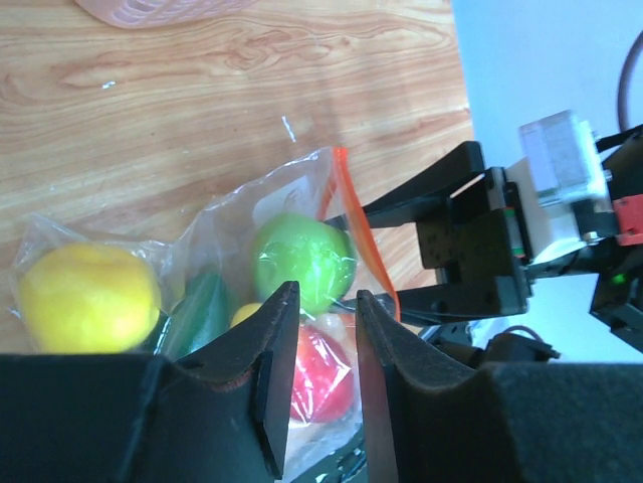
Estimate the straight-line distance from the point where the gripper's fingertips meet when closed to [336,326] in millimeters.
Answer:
140

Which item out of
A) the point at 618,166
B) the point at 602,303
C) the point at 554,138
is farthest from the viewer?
the point at 602,303

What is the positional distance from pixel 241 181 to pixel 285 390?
252mm

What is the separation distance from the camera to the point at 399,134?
0.496m

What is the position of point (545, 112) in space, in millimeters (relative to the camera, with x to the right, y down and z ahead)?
(344, -210, 616)

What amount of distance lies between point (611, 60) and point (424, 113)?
0.895 feet

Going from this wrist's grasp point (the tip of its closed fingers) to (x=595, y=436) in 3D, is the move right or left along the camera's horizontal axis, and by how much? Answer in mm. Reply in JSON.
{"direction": "right", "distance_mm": 22}

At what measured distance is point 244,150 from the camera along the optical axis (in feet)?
1.120

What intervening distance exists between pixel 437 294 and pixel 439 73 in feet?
1.425

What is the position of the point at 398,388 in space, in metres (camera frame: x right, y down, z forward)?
(0.011, 0.023, 0.062)

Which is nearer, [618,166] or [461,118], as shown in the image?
[618,166]

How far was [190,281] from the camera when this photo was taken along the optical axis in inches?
11.36

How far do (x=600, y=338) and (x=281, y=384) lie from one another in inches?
30.78

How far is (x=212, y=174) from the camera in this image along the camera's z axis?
0.321m

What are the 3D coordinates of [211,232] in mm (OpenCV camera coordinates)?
(-95, -10, 319)

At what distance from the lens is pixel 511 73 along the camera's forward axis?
626mm

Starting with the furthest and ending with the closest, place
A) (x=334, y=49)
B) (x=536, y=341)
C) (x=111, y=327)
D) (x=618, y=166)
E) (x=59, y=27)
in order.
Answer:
(x=536, y=341) > (x=334, y=49) > (x=59, y=27) > (x=618, y=166) > (x=111, y=327)

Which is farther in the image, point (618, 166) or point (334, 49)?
point (334, 49)

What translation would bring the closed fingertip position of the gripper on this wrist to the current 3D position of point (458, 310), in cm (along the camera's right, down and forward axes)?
(7.8, 2.0, 8.3)

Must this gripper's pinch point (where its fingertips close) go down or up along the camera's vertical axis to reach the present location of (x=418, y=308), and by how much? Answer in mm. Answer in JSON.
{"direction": "down", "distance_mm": 21}

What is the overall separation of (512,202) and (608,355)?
650 mm

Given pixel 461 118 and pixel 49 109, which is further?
pixel 461 118

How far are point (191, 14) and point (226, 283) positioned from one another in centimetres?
19.2

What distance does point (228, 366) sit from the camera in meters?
0.072

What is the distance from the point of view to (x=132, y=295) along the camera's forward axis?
8.34 inches

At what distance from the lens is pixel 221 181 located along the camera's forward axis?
1.072 feet

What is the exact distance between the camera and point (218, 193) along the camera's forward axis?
32.5 cm
